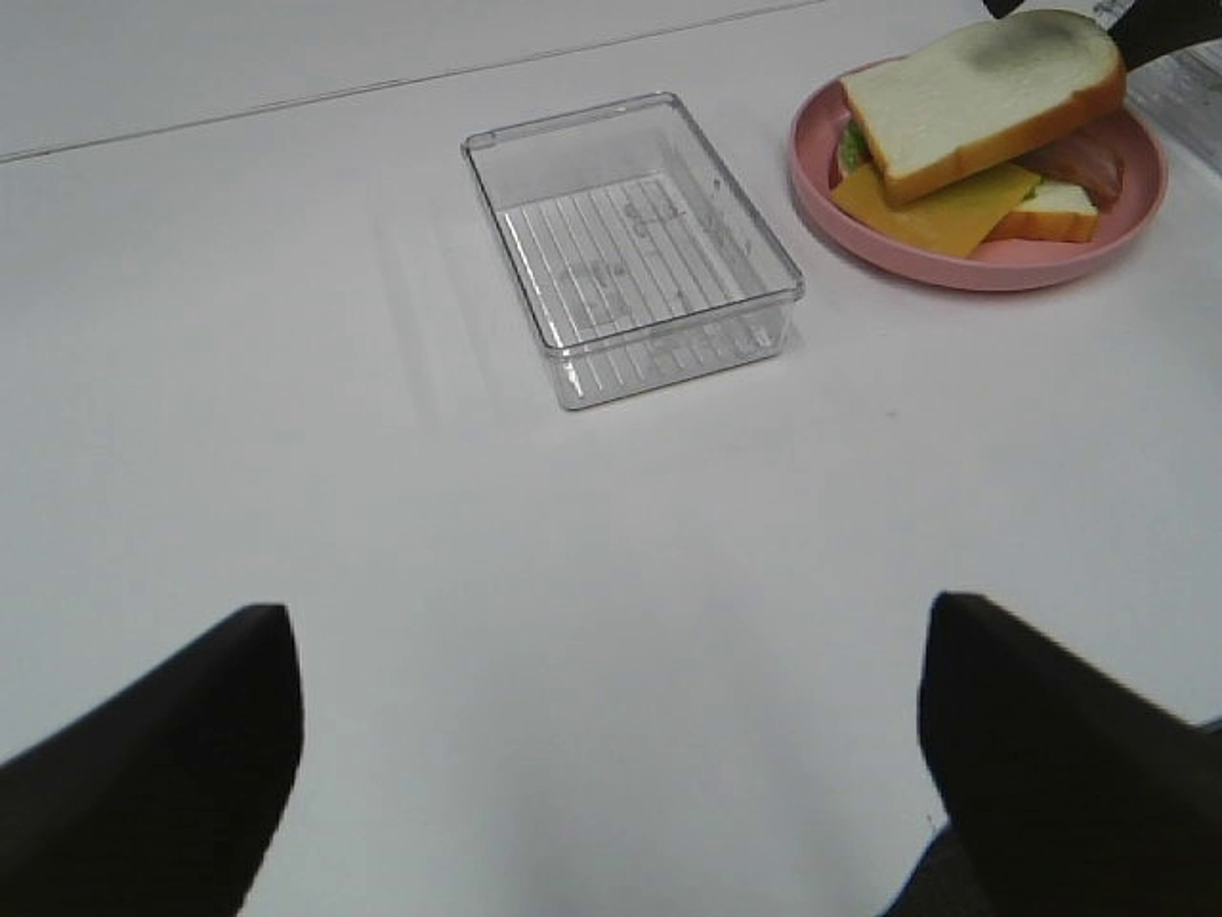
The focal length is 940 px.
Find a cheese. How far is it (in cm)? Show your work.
Pixel: (948, 220)
Edge pixels: (844, 210), (1009, 210)
Apparent size = 1009 − 844 = 165 px
True size ≈ 8.8 cm
Distance = focal length × true size ÷ apparent size = 940 × 8.8 ÷ 165 = 50.1 cm
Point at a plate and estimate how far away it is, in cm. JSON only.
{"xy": [1016, 262], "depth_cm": 52.0}
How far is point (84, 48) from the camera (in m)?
0.733
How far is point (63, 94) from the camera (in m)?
0.690
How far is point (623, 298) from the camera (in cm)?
52.5
